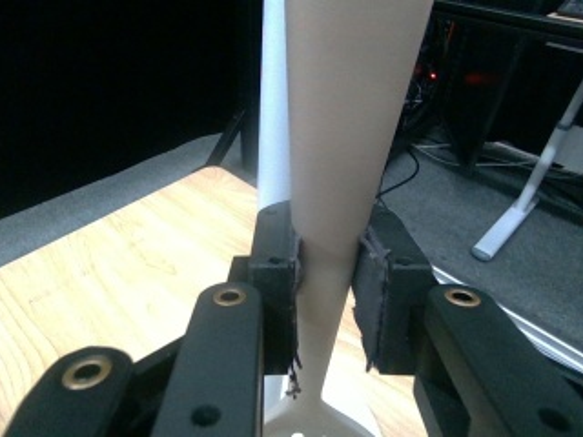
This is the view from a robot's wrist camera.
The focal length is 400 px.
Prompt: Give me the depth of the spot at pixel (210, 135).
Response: 6.0 feet

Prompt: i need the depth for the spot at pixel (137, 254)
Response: 1.7 feet

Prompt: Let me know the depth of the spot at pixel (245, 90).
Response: 4.7 feet

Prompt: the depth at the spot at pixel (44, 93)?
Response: 3.9 feet

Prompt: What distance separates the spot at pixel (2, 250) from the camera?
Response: 4.2 feet

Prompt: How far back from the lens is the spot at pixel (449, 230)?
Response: 5.0 feet

